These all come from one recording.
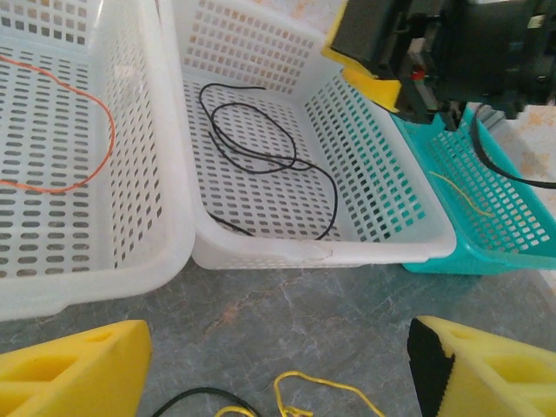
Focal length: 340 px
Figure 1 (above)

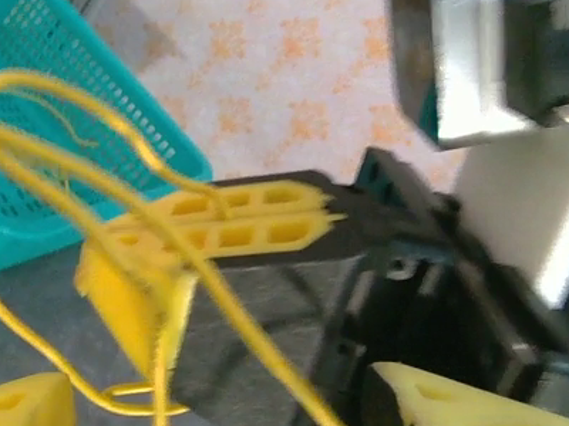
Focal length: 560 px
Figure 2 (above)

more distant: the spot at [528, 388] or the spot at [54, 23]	The spot at [54, 23].
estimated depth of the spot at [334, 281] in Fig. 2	12.1 centimeters.
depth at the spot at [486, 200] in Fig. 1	54.2 centimeters.
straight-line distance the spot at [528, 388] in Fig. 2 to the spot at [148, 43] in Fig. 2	68.3 centimeters.
